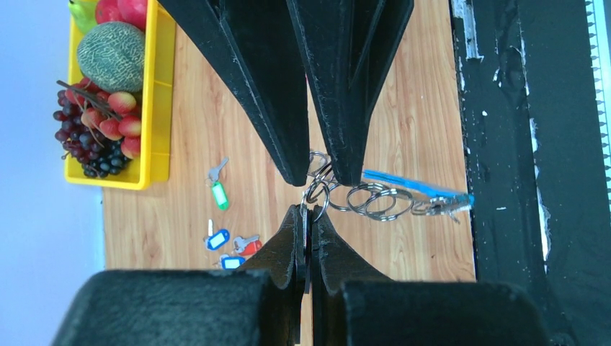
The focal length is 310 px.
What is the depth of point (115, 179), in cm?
59.4
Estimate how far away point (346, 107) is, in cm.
10.0
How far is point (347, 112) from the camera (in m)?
0.102
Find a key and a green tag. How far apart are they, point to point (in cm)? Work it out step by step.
Key: at (212, 173), depth ≈ 52.2 cm
Green tag: at (219, 194), depth ≈ 51.1 cm
Difference in the image plane ≈ 3.7 cm
Depth difference = 52.2 − 51.1 = 1.1 cm
Total distance = √(difference in the image plane² + depth difference²) = √(3.7² + 1.1²) = 3.9 cm
